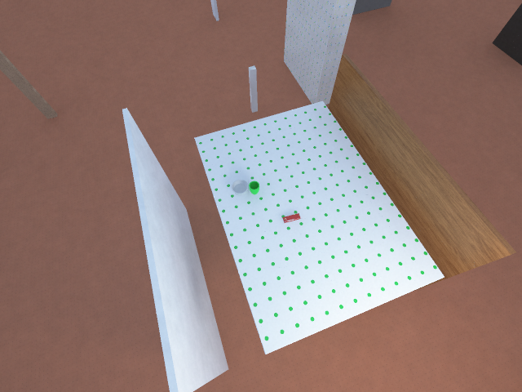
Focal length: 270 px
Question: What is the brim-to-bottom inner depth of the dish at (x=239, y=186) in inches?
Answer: 0.8

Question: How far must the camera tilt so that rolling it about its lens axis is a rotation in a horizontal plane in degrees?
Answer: 29

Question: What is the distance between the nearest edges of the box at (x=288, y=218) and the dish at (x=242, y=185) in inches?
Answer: 7.9

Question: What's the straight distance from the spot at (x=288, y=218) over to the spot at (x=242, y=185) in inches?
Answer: 10.4

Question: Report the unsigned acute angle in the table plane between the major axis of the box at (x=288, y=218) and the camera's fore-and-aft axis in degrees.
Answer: 76

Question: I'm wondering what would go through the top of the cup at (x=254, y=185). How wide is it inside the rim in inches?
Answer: 1.5

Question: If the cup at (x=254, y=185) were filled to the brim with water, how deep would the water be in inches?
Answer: 1.9

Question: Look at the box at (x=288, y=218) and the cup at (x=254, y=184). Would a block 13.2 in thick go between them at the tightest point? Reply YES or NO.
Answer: NO

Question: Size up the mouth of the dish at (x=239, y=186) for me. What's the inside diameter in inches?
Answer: 2.7

